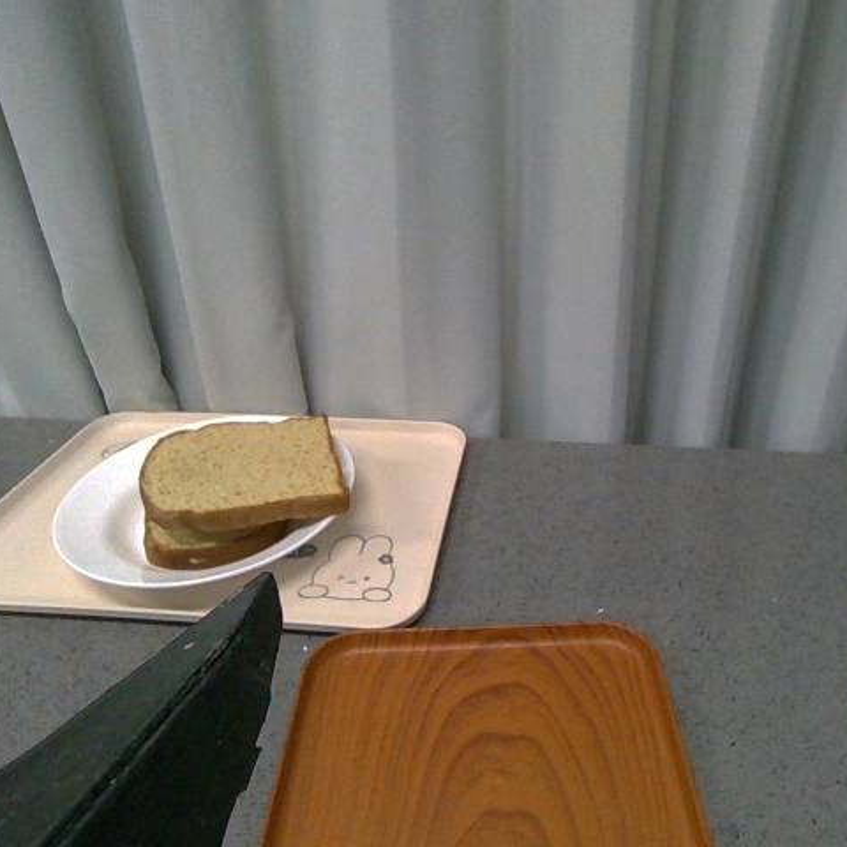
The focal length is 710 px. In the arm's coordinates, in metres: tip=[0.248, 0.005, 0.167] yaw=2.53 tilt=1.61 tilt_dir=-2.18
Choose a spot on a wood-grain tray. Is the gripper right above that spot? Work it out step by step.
Wood-grain tray: at (530, 733)
Where the gripper would land: below the picture
Offset right in the picture ≈ 0.001 m
Offset up in the picture ≈ 0.195 m
Picture right, in the arm's axes = (cos(yaw), sin(yaw)) = (cos(2.53), sin(2.53)) = (-0.819, 0.574)
Picture up, in the arm's axes = (-sin(yaw), cos(yaw)) = (-0.574, -0.819)
Move = offset right · picture right + offset up · picture up = 0.001 · (-0.819, 0.574) + 0.195 · (-0.574, -0.819) = (-0.113, -0.159) m
Goal = tip + move = (0.248, 0.005) + (-0.113, -0.159) = (0.135, -0.154) m
Length of the move = √((-0.113)² + (-0.159)²) = 0.195 m
Lined up (within 0.02 m)? 0.195 ≥ 0.02, so no
